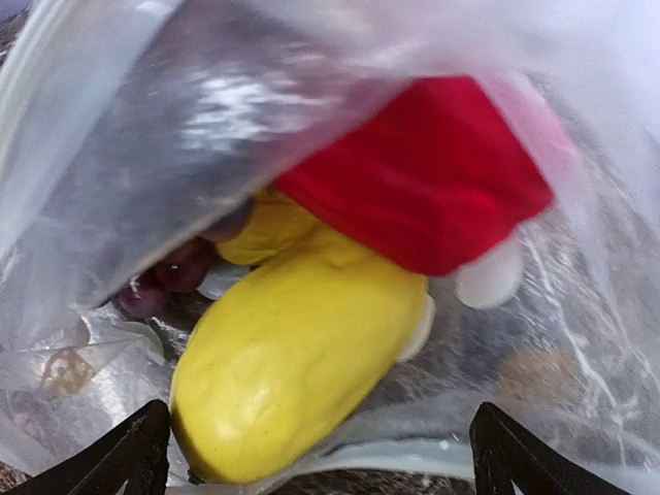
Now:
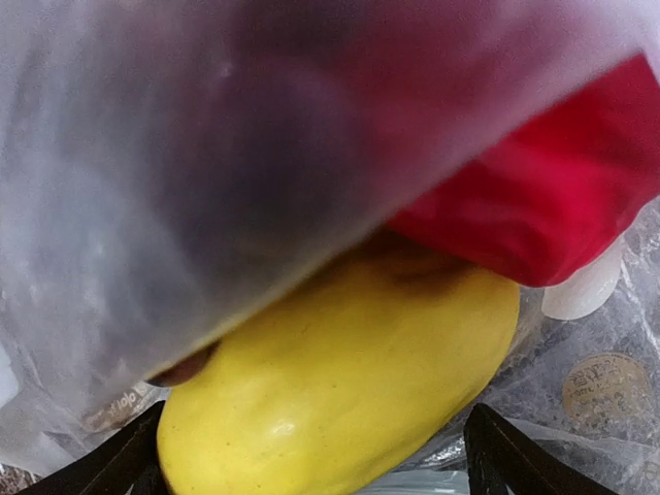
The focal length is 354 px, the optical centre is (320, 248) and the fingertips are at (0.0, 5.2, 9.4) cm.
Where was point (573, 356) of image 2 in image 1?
[489, 345]
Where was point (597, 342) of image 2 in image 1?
[514, 336]
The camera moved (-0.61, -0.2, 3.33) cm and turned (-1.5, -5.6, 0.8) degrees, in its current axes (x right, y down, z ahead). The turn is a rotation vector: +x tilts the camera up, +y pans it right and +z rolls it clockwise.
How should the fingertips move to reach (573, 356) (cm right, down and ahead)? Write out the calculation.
In image 1: (489, 345)
Lens distortion: too large to triangulate
Depth by eye ≈ 11.9 cm
Right of the camera ≈ 10.8 cm
Down from the camera ≈ 4.6 cm
Offset = (right, down, depth) - fingertips = (10.8, 4.6, 11.9) - (0.0, 5.2, 9.4) = (10.8, -0.6, 2.5) cm
If I closed now, would that point be between the fingertips? no
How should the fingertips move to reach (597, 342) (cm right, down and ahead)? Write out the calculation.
In image 1: (514, 336)
Lens distortion: too large to triangulate
Depth by eye ≈ 12.0 cm
Right of the camera ≈ 12.4 cm
Down from the camera ≈ 4.2 cm
Offset = (right, down, depth) - fingertips = (12.4, 4.2, 12.0) - (0.0, 5.2, 9.4) = (12.4, -1.0, 2.6) cm
If I closed now, would that point be between the fingertips? no
